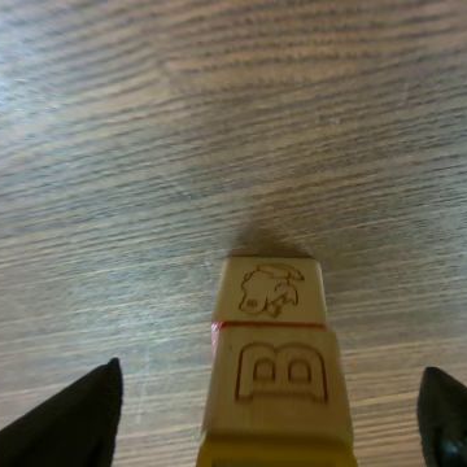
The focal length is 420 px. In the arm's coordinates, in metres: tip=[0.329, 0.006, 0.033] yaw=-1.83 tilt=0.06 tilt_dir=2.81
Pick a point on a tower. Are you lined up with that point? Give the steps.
Tower: at (274, 370)
Going straight down, the gripper lands at: (268, 387)
Error right in the picture ≈ 0.001 m
Error up in the picture ≈ 0.004 m
Picture right, in the arm's axes = (cos(yaw), sin(yaw)) = (cos(-1.83), sin(-1.83)) = (-0.256, -0.967)
Picture up, in the arm's axes = (-sin(yaw), cos(yaw)) = (0.967, -0.256)
Move = error right × picture right + error up × picture up = 0.001 × (-0.256, -0.967) + 0.004 × (0.967, -0.256) = (0.004, -0.002) m
New position = tip + move = (0.329, 0.006) + (0.004, -0.002) = (0.333, 0.004) m
Length of the move = √(0.004² + (-0.002)²) = 0.004 m
Lined up (within 0.02 m)? 0.004 < 0.02, so yes
